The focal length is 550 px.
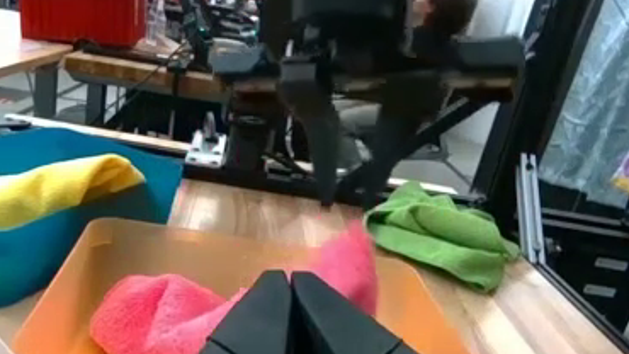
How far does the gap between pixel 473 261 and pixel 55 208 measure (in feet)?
1.395

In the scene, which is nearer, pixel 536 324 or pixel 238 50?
pixel 238 50

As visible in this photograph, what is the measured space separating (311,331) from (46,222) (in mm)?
367

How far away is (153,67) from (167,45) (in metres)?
0.536

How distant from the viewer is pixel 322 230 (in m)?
0.676

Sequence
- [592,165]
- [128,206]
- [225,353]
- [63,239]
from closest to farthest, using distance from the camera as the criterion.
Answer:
[225,353] < [63,239] < [128,206] < [592,165]

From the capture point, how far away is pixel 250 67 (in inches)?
13.63

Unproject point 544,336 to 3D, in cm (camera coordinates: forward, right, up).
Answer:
(53.1, 21.1, -14.8)

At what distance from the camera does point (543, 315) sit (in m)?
0.575

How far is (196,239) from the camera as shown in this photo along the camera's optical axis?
0.421 m

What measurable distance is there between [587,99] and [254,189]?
333.3cm

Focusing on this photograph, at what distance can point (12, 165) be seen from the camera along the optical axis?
1.875 ft

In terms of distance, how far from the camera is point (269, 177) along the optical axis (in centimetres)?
77.1

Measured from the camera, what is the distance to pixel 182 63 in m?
1.892

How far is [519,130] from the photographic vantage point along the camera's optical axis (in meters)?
0.790

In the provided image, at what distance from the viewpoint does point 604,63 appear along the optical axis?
3.484 metres

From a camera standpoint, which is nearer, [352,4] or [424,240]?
[352,4]

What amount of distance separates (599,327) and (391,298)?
250 millimetres

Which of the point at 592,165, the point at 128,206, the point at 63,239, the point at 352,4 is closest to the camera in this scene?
the point at 352,4

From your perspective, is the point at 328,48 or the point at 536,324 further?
the point at 536,324

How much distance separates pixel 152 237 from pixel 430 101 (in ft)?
0.752

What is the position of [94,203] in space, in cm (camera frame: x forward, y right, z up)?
(44.1, -18.4, -2.2)

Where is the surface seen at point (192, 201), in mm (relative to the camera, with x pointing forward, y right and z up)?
(682, -154, -31)
